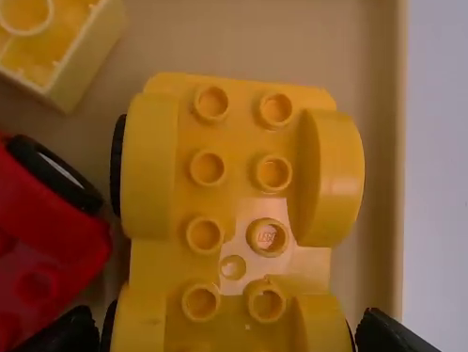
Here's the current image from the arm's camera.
Question: To drag the wooden tray at 378,78 toward the middle of the image, which side of it do you hold, left or right?
Answer: left

Question: Someone sees this photo directly on a screen. Which half, left or right, should they look at to find the part of the wooden tray at 378,78?
Answer: right

